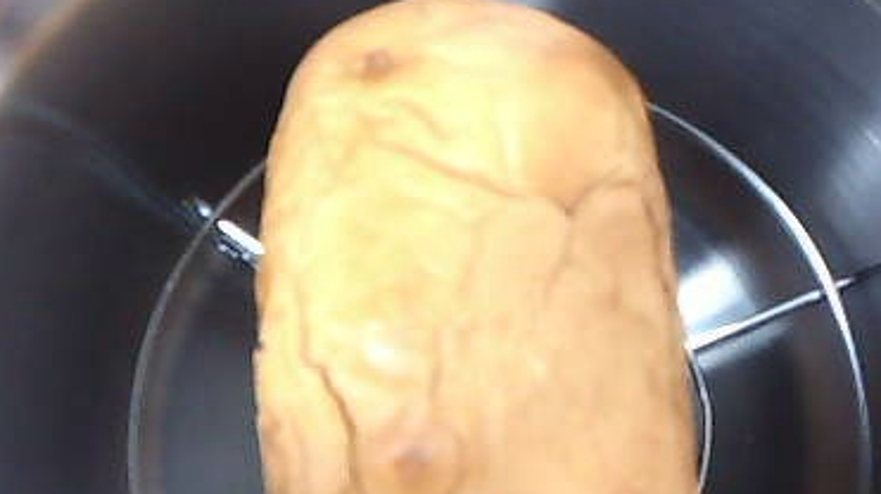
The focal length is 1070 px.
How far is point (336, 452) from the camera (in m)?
0.092
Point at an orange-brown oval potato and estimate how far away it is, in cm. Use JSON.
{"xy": [478, 440], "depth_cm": 9.1}
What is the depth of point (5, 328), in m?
0.125
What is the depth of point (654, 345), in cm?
10.2
